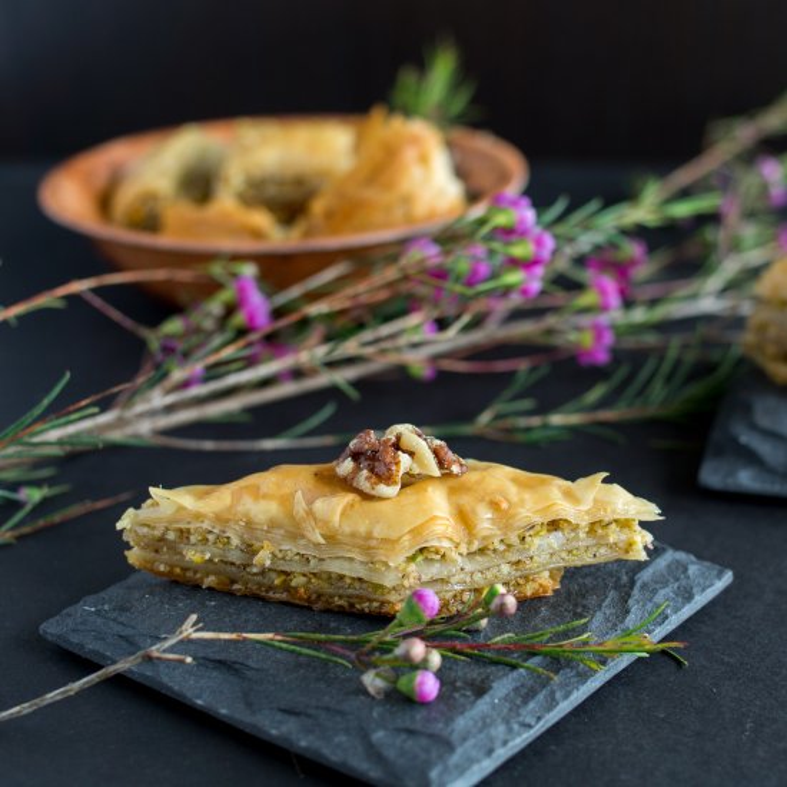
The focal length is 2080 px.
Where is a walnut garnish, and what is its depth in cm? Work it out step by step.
Location: (395, 460)
Edge pixels: (335, 465), (460, 457)
Apparent span = √((460 - 335)² + (465 - 457)²) = 125 px
Real span ≈ 2.4 cm
Distance = focal length · real span / apparent span = 2080 · 2.4 / 125 = 39.9 cm
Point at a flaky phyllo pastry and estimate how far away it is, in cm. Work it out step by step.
Location: (385, 533)
Edge pixels: (123, 533), (656, 515)
Apparent span = √((656 - 123)² + (533 - 515)²) = 533 px
Real span ≈ 10.1 cm
Distance = focal length · real span / apparent span = 2080 · 10.1 / 533 = 39.4 cm
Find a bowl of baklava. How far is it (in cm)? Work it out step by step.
Location: (275, 189)
Edge pixels: (43, 206), (524, 168)
Apparent span = √((524 - 43)² + (206 - 168)²) = 482 px
Real span ≈ 13.5 cm
Distance = focal length · real span / apparent span = 2080 · 13.5 / 482 = 58.3 cm
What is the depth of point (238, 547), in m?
0.395
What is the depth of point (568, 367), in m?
0.541
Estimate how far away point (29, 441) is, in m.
0.428
